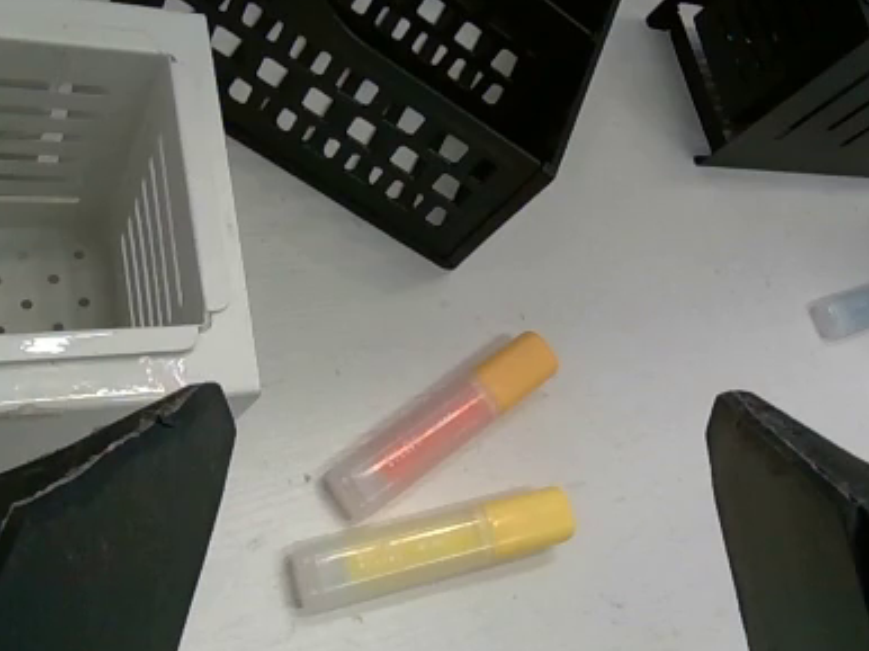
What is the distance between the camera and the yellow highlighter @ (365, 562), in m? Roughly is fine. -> 0.33 meters.
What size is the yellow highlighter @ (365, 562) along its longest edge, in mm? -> 117 millimeters.
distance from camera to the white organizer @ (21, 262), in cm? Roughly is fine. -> 30 centimeters.
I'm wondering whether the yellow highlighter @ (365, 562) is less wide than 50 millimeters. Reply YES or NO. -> YES.
